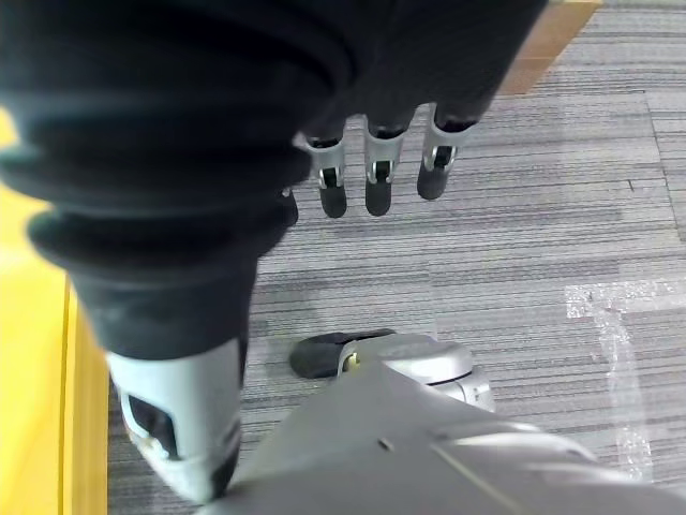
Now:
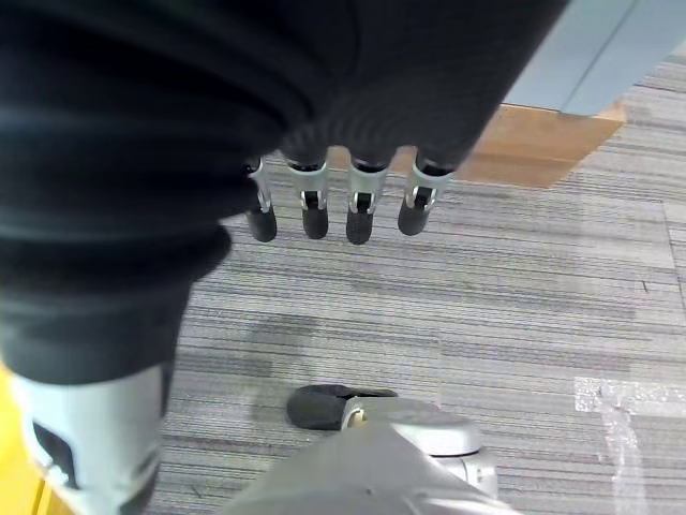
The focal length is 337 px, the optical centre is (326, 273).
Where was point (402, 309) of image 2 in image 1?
[388, 248]
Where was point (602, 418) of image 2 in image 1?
[594, 321]
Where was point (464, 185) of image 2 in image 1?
hidden
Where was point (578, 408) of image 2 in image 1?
[570, 315]
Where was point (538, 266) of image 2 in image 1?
[521, 181]
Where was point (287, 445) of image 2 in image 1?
[297, 395]
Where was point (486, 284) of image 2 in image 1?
[469, 209]
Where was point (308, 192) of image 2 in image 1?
moved
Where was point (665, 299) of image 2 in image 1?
[651, 195]
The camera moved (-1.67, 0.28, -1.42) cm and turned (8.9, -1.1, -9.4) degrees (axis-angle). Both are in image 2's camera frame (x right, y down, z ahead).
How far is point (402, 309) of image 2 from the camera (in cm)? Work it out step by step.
Same point in image 1: (388, 248)
Lens distortion: small
With the camera's turn undone = (388, 248) rotated by (-8.9, 1.1, 9.4) degrees = (394, 311)
Disparity in x = 394 - 402 = -8 px, too small to triangulate
Estimated depth ~ 61.2 cm
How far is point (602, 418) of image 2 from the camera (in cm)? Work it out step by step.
Same point in image 1: (594, 321)
Lens distortion: small
With the camera's turn undone = (594, 321) rotated by (-8.9, 1.1, 9.4) degrees = (601, 424)
Disparity in y = 424 - 418 = 6 px, too small to triangulate
Estimated depth ~ 57.1 cm
